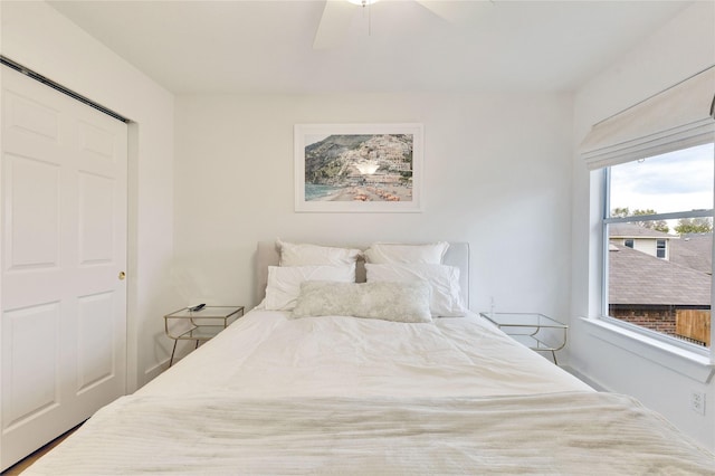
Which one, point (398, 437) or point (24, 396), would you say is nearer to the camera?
point (398, 437)

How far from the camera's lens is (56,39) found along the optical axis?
5.87 feet

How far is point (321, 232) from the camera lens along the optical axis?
2805mm

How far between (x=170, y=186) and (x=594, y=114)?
363 cm

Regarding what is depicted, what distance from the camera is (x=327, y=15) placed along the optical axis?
1.51 m

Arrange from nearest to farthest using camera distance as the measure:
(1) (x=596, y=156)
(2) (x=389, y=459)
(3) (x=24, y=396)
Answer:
(2) (x=389, y=459), (3) (x=24, y=396), (1) (x=596, y=156)

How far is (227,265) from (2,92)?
1.71 metres

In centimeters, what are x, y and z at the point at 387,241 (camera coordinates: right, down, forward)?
(26, 3, 278)

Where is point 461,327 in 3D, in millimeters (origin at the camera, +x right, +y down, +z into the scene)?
(622, 536, 1857)

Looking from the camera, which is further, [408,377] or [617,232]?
[617,232]

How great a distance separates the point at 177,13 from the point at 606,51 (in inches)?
108

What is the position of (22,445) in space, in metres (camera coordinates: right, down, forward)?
(-1.78, 1.10, 1.66)

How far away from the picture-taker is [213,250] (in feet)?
9.29

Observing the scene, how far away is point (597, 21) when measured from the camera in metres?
1.83

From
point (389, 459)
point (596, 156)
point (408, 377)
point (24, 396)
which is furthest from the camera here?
point (596, 156)

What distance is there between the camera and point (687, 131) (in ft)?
5.80

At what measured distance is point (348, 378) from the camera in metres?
1.20

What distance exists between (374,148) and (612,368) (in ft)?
8.16

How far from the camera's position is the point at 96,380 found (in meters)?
2.13

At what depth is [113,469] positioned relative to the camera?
2.33 ft

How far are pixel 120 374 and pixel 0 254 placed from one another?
4.00 ft

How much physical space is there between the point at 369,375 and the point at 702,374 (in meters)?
1.85
